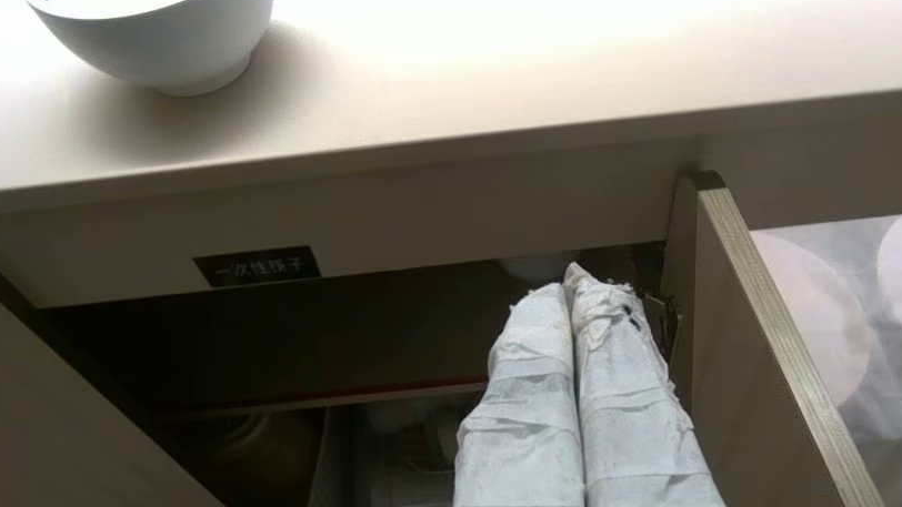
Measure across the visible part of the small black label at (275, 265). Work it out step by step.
Real size ~ 6.4 cm
Edge pixels: (202, 273), (315, 262)
Apparent size = sqrt((315 - 202)**2 + (273 - 262)**2) = 114 px
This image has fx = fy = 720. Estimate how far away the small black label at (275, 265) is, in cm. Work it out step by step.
Distance from the camera = focal length * real size / apparent size = 720 * 6.4 / 114 = 40.4 cm
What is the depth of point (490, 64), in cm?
34.8
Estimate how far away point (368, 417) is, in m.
0.915
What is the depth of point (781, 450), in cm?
31.2
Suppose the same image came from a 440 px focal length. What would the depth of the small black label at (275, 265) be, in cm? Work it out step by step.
Distance from the camera = focal length * real size / apparent size = 440 * 6.4 / 114 = 24.7 cm
